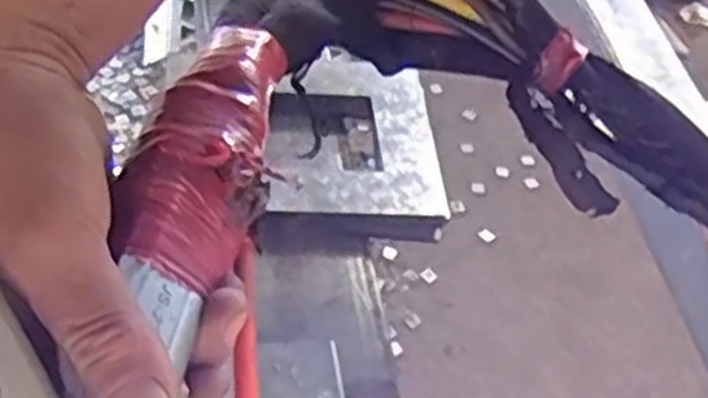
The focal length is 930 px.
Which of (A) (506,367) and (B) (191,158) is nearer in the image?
(B) (191,158)

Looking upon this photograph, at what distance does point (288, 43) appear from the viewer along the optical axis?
0.370 metres

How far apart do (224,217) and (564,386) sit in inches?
46.67

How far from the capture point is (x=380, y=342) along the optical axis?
45.3cm

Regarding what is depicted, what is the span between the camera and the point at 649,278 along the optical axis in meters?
1.507

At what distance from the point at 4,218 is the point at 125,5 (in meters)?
0.101

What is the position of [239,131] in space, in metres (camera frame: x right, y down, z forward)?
(-0.040, -0.023, 0.322)

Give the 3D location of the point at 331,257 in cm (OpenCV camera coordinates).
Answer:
(-1.2, 3.0, 47.9)

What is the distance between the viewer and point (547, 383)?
1406 mm

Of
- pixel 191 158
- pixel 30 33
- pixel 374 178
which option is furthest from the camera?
pixel 374 178

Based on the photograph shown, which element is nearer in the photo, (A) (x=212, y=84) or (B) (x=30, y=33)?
(B) (x=30, y=33)

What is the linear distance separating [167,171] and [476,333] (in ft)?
3.902

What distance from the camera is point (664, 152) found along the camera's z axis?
16.87 inches

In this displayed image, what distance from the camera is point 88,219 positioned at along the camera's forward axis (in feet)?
0.806

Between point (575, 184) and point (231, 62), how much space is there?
7.70 inches

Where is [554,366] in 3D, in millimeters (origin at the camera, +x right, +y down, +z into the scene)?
(296, 249, 1428)

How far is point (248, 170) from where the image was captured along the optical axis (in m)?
0.312

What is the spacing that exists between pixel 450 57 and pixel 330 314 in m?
0.138

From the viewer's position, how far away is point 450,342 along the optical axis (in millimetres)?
1414

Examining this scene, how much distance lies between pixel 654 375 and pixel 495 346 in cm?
22.5

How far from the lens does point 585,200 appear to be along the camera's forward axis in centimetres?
46.2

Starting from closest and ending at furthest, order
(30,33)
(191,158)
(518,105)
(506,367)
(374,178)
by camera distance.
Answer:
1. (30,33)
2. (191,158)
3. (518,105)
4. (374,178)
5. (506,367)

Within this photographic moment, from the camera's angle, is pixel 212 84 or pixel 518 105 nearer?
pixel 212 84
